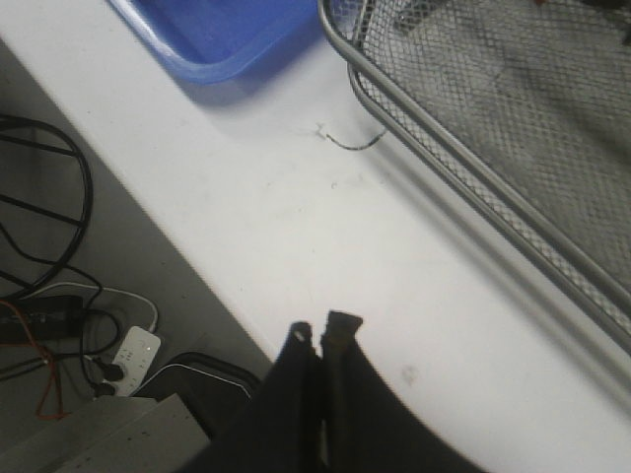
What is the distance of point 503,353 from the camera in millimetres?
249

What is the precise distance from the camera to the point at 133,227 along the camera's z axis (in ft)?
3.594

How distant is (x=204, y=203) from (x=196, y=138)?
0.044 m

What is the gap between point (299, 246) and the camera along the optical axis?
28.1cm

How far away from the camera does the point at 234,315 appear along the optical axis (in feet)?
0.914

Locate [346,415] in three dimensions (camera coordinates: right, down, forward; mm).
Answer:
(5, 29, 74)

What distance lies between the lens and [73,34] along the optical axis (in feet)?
1.108

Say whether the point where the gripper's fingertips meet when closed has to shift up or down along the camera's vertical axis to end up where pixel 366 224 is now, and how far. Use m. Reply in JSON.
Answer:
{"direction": "up", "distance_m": 0.032}

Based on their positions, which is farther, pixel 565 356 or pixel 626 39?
pixel 626 39

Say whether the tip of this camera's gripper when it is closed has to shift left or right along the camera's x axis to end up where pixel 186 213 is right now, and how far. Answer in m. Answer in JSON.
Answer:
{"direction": "left", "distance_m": 0.080}

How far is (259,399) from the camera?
79 millimetres

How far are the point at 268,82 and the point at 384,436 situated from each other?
273mm

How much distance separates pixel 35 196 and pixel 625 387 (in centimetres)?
124.5

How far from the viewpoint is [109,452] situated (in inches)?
25.12

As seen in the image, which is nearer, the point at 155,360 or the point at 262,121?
the point at 262,121

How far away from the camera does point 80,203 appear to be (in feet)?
3.747

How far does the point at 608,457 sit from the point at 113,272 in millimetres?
1029

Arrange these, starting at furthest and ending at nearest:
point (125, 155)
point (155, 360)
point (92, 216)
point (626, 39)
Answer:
1. point (92, 216)
2. point (155, 360)
3. point (125, 155)
4. point (626, 39)

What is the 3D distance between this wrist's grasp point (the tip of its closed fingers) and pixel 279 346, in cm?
15.9

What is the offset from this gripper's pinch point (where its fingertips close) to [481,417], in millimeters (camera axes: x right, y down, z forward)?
(81, 64, 128)

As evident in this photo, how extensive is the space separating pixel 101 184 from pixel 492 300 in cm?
106.5

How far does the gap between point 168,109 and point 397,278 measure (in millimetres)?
181

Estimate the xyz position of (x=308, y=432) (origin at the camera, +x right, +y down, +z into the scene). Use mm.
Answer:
(-1, 32, 76)

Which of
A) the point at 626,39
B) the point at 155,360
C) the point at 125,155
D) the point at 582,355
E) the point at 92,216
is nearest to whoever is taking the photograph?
the point at 582,355

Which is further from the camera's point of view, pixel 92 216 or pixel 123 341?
pixel 92 216

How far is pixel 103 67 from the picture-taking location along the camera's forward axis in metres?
0.328

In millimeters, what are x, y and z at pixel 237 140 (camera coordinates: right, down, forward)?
(-47, -53, 304)
